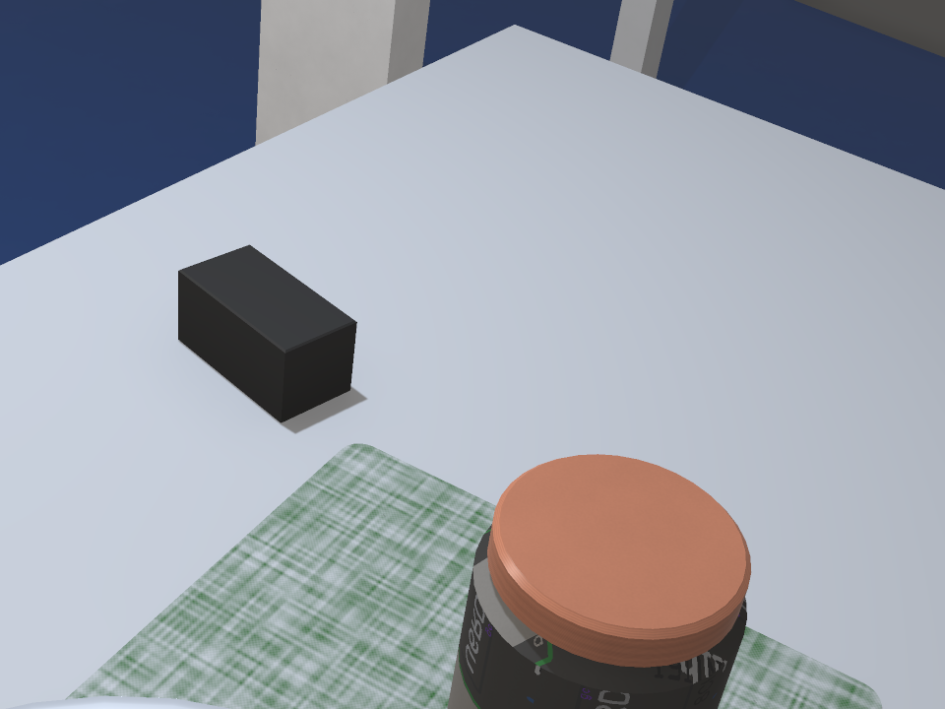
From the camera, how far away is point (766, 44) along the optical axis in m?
2.788

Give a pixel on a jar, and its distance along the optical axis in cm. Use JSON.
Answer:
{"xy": [602, 593], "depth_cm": 37.1}

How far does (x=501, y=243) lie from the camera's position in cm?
73.3

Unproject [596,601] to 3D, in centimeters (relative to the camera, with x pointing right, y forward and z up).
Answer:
(3.4, 36.8, -6.7)

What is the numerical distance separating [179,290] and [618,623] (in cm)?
31.5

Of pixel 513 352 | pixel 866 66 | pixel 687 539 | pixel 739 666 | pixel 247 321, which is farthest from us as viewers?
pixel 866 66

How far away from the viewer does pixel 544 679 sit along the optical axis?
0.375 m

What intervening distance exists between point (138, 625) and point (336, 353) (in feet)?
0.507

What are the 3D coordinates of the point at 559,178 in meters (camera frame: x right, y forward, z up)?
(0.052, 0.802, 0.104)

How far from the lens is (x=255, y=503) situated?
0.544 meters

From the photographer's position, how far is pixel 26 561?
50.3 centimetres

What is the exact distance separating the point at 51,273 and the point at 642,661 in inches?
15.76

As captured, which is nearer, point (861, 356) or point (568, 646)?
point (568, 646)

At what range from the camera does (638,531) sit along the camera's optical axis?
394 mm

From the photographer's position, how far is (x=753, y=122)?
2.959ft

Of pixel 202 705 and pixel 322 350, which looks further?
pixel 322 350

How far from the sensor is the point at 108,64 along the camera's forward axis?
2318mm

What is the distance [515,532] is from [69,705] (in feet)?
0.527
